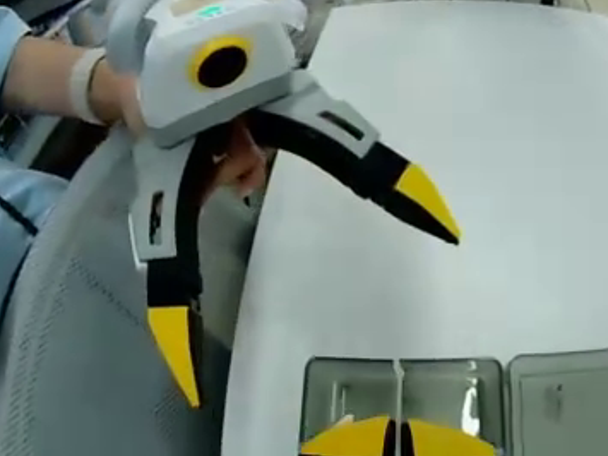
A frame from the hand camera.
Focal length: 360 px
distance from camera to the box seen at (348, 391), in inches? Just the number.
8.0

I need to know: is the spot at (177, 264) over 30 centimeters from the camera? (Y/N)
N

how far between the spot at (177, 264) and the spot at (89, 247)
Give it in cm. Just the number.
13.6

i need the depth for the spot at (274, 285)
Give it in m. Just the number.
0.300

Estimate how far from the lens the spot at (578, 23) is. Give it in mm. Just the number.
421

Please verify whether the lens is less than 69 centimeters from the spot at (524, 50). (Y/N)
Y

